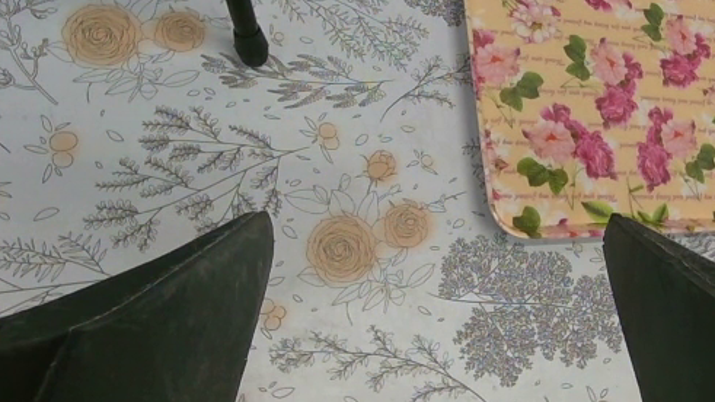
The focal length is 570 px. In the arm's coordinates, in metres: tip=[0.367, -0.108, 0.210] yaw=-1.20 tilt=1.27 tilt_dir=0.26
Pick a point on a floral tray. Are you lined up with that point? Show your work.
Floral tray: at (641, 92)
Going straight down, the gripper lands at: (328, 308)
Gap right in the image ≈ 0.215 m
Gap up in the image ≈ 0.165 m
Image right, in the arm's axes = (cos(yaw), sin(yaw)) = (cos(-1.20), sin(-1.20)) = (0.362, -0.932)
Image up, in the arm's axes = (-sin(yaw), cos(yaw)) = (0.932, 0.362)
Move = gap right * image right + gap up * image up = 0.215 * (0.362, -0.932) + 0.165 * (0.932, 0.362) = (0.232, -0.141) m
New position = tip + move = (0.367, -0.108) + (0.232, -0.141) = (0.599, -0.249) m
Distance to move = sqrt(0.232^2 + (-0.141)^2) = 0.271 m
Lined up (within 0.02 m)? 0.271 >= 0.02, so no
